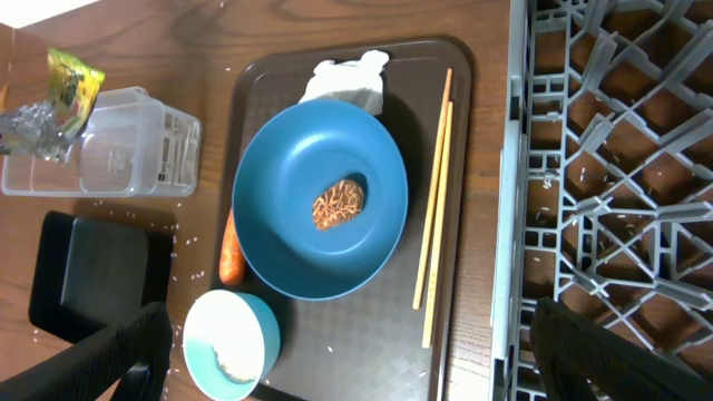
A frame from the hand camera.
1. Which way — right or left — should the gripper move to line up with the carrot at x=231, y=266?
Left.
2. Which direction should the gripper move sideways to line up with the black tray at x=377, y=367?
Right.
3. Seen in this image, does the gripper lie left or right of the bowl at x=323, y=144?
Right.
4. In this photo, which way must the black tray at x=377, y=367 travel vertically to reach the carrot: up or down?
Up.
